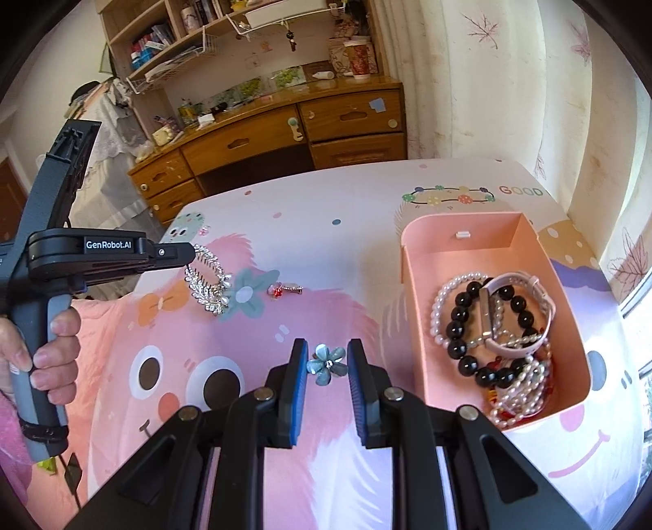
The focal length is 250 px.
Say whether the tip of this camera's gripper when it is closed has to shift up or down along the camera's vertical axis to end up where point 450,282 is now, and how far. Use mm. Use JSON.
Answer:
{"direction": "up", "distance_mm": 35}

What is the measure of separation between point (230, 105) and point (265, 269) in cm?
123.7

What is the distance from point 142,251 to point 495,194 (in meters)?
0.386

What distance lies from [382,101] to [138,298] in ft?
2.713

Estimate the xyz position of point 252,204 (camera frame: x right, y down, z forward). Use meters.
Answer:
(-0.119, -0.120, 0.368)

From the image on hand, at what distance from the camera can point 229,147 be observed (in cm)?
77.2

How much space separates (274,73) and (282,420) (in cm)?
141.7

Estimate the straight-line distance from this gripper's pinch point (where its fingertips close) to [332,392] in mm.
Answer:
67

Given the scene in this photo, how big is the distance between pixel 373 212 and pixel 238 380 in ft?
0.777

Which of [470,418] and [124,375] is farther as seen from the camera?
[124,375]

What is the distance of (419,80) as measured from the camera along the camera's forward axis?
17.88 inches

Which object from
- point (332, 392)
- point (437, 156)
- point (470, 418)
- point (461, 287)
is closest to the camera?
point (470, 418)

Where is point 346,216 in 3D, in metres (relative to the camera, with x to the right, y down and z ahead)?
(0.024, -0.078, 0.296)

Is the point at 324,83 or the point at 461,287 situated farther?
the point at 324,83

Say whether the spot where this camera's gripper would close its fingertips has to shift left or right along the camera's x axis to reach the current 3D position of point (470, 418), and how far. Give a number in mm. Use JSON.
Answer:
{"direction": "right", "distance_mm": 45}

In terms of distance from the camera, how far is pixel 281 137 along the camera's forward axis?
0.750m

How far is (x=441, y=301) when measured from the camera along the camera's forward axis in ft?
0.632

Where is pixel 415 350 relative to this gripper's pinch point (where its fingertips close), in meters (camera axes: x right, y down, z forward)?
(0.060, 0.011, 0.031)

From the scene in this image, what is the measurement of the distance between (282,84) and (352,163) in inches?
27.06

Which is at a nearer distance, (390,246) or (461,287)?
(461,287)

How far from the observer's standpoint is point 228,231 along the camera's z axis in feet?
1.105

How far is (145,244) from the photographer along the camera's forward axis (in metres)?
0.116

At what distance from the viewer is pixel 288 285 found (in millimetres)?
247

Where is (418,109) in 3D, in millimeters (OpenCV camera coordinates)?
(252, -475, 538)

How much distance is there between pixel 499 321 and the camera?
0.165 m

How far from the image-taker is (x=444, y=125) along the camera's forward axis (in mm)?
382

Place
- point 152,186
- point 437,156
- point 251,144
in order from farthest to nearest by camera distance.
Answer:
1. point 152,186
2. point 251,144
3. point 437,156
